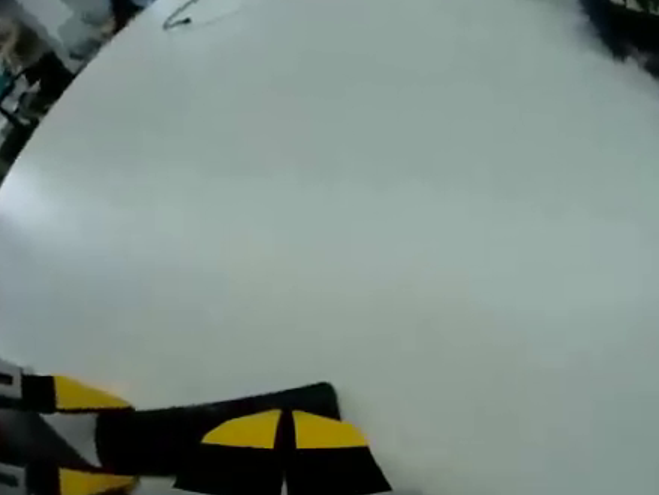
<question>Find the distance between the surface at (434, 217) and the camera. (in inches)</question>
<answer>6 inches</answer>
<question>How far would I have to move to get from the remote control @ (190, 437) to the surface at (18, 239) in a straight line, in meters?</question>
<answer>0.42 meters</answer>
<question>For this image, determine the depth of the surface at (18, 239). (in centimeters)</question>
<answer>29 centimeters</answer>
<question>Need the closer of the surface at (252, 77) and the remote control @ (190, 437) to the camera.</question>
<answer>the remote control @ (190, 437)</answer>
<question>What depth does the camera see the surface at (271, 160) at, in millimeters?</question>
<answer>211 millimeters</answer>
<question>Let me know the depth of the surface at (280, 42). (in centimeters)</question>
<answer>29 centimeters</answer>
